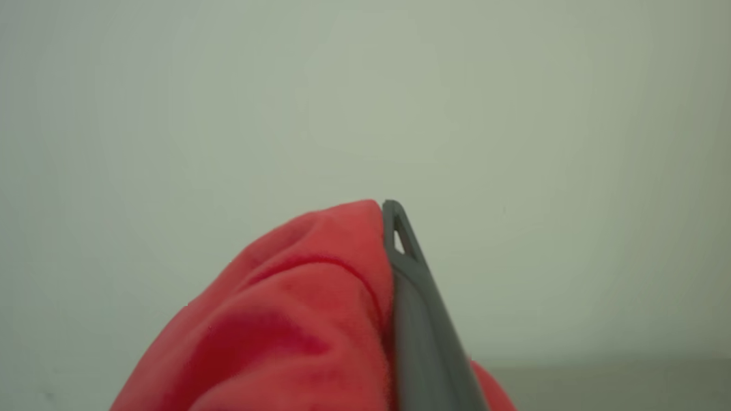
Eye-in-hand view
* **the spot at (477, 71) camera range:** 49.3 cm
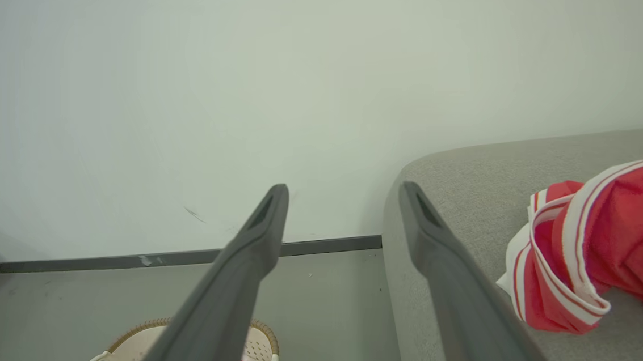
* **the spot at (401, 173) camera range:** 45.2 cm
